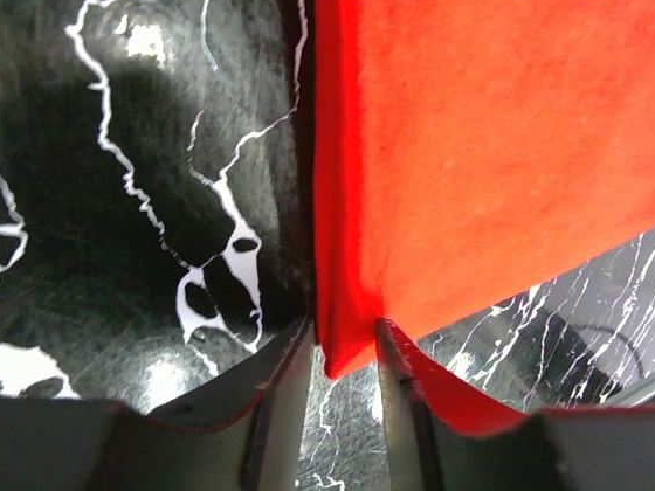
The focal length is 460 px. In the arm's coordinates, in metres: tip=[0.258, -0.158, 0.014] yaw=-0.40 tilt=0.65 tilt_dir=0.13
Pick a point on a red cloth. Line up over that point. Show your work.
Red cloth: pixel (509, 132)
Going straight down, the gripper lands at: (339, 331)
Error right in the image: about 0.061 m
Error up in the image: about 0.057 m
Image right, in the arm's axes = (cos(yaw), sin(yaw)) = (cos(-0.40), sin(-0.40)) = (0.921, -0.389)
Image up, in the arm's axes = (-sin(yaw), cos(yaw)) = (0.389, 0.921)
Move = error right * image right + error up * image up = 0.061 * (0.921, -0.389) + 0.057 * (0.389, 0.921) = (0.078, 0.029) m
New position = tip + move = (0.258, -0.158) + (0.078, 0.029) = (0.336, -0.129) m
Length of the move = sqrt(0.078^2 + 0.029^2) = 0.083 m
Lined up already (within 0.02 m)? 0.083 >= 0.02, so no
